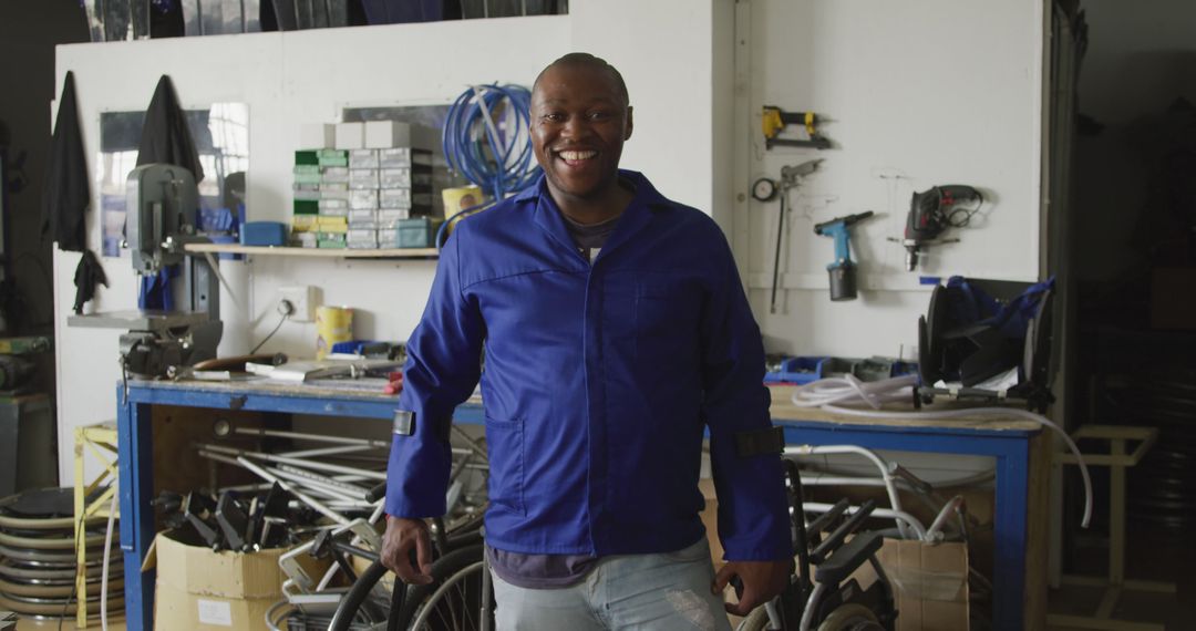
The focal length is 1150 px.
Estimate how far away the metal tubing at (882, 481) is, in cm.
310.0
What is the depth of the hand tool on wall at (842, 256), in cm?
398.0
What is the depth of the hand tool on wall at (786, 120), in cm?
404.3
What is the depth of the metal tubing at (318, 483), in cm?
389.6
